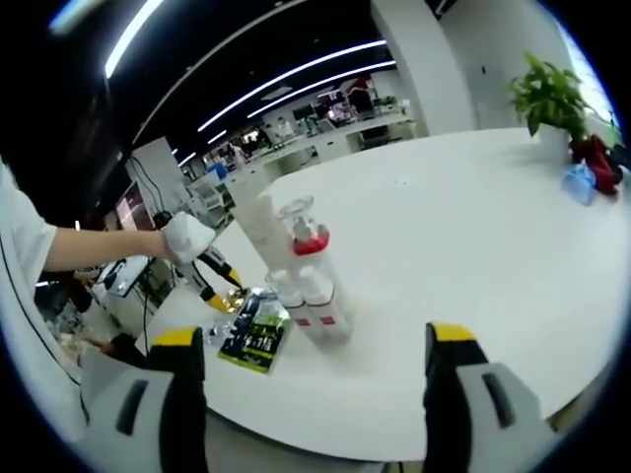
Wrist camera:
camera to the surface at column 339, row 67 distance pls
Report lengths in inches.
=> 153.1 in or so.
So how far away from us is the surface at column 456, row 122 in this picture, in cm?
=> Its depth is about 188.3 cm.
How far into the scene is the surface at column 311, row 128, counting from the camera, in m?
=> About 4.305 m.
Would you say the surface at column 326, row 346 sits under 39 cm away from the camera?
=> Yes
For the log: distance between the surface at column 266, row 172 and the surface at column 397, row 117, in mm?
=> 1944 mm
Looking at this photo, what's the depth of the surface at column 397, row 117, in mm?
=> The camera is 2254 mm from the surface at column 397, row 117.
